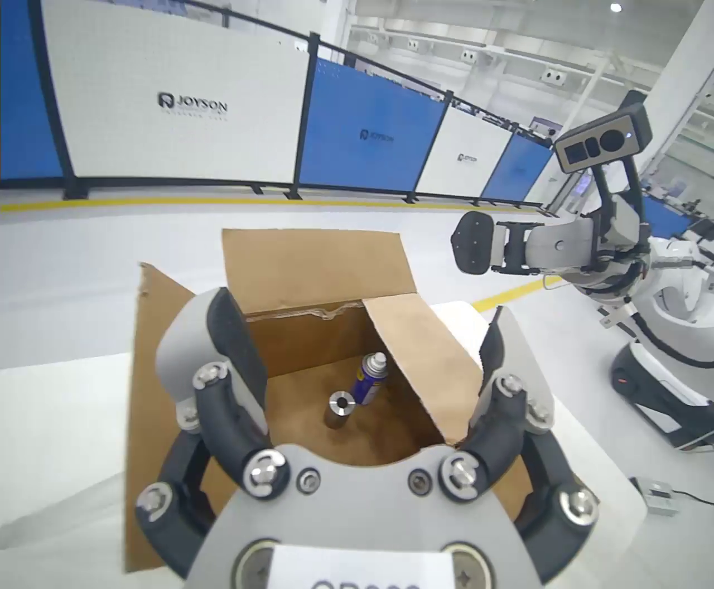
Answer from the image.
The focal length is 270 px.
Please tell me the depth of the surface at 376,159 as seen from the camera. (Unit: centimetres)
262.6 centimetres.
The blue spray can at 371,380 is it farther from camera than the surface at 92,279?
No.
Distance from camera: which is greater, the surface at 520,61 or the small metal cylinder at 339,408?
The surface at 520,61.
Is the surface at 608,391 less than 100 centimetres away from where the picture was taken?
No.
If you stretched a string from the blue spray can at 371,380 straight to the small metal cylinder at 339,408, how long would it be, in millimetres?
61 millimetres.
